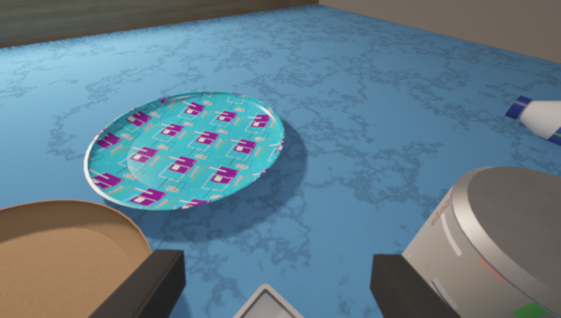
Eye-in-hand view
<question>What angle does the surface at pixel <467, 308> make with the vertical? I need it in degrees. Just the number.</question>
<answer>0</answer>
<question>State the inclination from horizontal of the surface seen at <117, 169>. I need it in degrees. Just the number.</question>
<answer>16</answer>
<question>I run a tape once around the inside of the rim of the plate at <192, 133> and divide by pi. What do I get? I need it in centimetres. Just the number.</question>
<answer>21.3</answer>
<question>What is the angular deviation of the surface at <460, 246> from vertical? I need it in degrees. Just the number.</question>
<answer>0</answer>
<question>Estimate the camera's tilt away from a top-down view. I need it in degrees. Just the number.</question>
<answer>48</answer>
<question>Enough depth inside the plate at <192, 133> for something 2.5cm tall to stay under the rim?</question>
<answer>no</answer>
